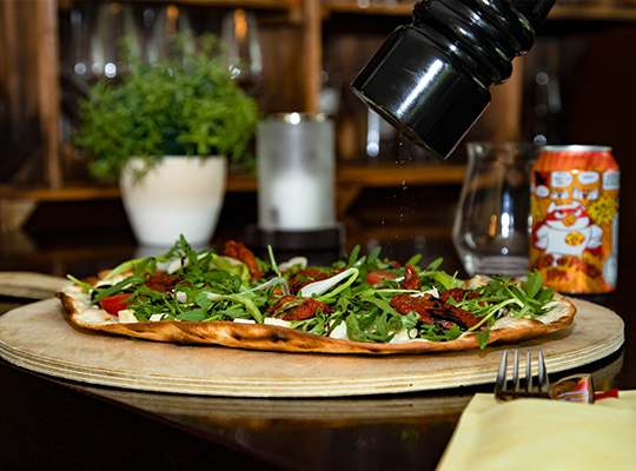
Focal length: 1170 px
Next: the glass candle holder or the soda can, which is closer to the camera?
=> the soda can
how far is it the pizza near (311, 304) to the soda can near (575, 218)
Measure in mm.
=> 266 mm
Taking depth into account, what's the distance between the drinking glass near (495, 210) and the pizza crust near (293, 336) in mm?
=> 314 mm
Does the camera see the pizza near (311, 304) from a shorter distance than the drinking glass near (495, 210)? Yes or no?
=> yes
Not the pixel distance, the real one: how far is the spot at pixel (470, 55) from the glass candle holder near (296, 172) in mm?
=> 525 mm
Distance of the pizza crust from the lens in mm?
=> 695 mm
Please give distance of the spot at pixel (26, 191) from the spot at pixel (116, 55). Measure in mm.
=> 221 mm
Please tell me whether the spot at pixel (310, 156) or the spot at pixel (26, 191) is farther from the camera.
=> the spot at pixel (26, 191)
